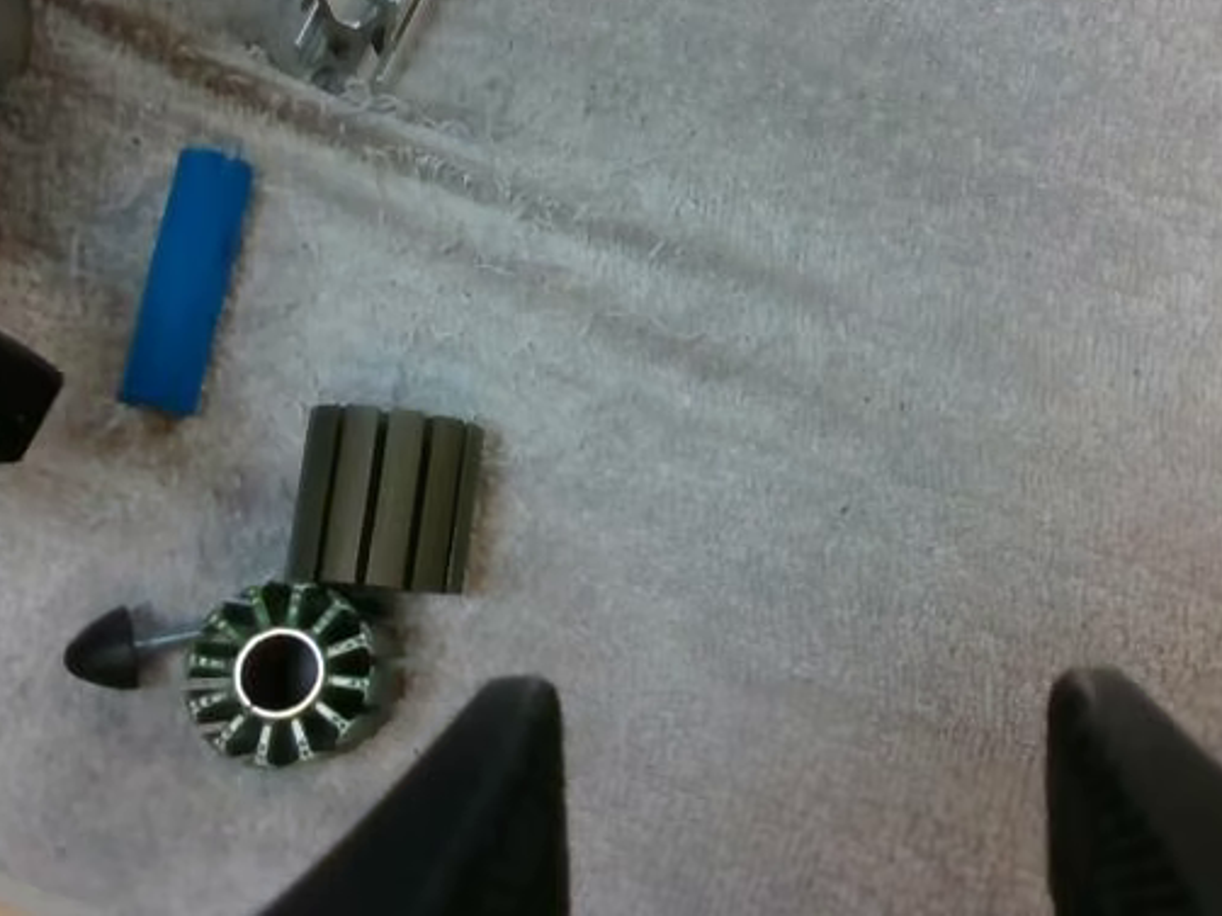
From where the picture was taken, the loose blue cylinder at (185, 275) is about 35.8 cm away.
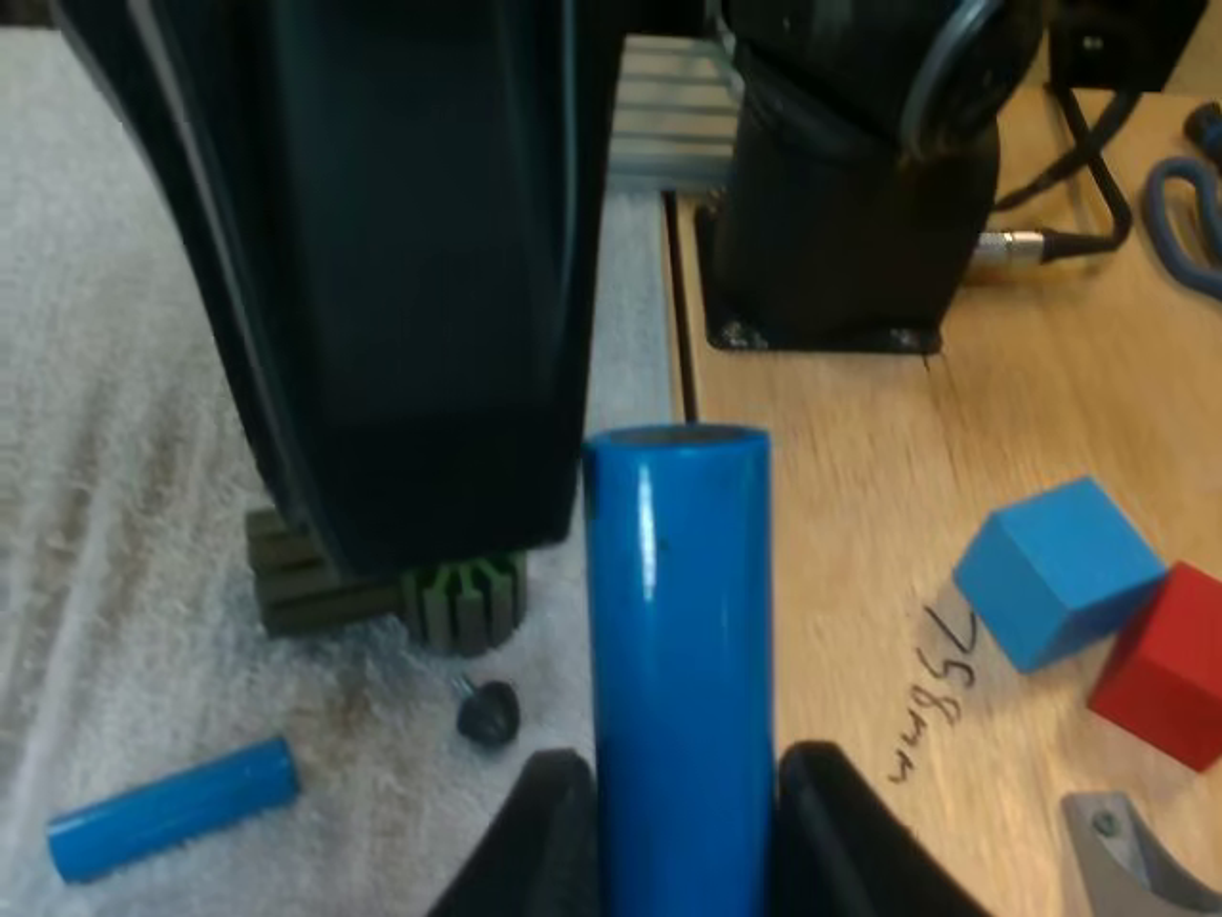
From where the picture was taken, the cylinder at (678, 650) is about 9.1 cm away.
